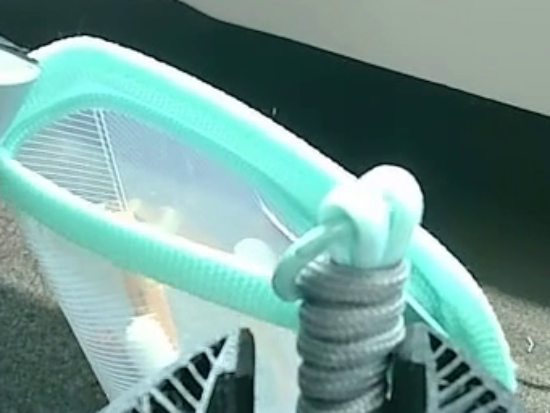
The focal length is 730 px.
| shallower of the surface at [16, 399] and the surface at [445, 234] | The surface at [16, 399]. |
| farther item, the surface at [537, 305] vs the surface at [325, 125] | The surface at [325, 125]. |
| distance the surface at [8, 383] to the surface at [537, 305] | 246 mm. |
| far object the surface at [420, 107] vs the surface at [8, 383] | The surface at [420, 107]. |
| the surface at [325, 125] to the surface at [408, 134] dist | 49 mm. |
| camera range to the surface at [408, 134] | 419 mm. |
| distance from the surface at [16, 399] to the surface at [445, 234] | 219 mm. |
